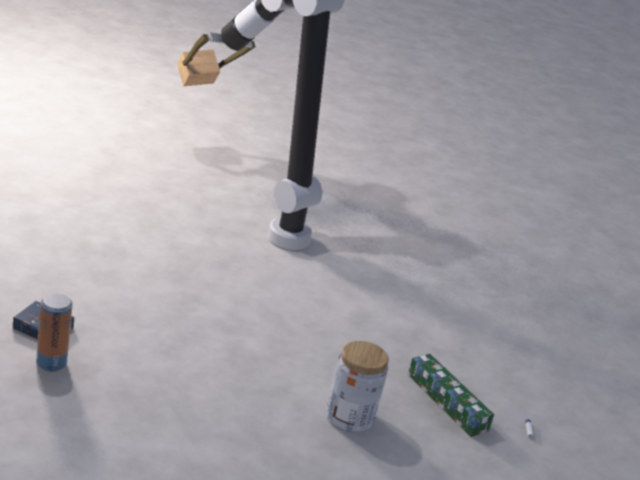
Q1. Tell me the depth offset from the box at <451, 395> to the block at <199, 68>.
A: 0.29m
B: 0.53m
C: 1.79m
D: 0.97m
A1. B

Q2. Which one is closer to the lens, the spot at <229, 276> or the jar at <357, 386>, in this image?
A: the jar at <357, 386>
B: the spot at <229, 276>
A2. A

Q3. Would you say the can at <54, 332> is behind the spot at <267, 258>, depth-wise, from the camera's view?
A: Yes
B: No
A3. B

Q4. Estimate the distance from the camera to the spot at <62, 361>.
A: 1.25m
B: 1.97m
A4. B

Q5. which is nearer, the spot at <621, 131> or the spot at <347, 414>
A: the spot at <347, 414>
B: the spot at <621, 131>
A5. A

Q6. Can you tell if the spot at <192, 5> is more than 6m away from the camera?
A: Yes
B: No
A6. B

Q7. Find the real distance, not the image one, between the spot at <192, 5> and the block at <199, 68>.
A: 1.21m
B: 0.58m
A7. A

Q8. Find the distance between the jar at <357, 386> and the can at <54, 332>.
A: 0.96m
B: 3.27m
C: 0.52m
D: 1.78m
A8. C

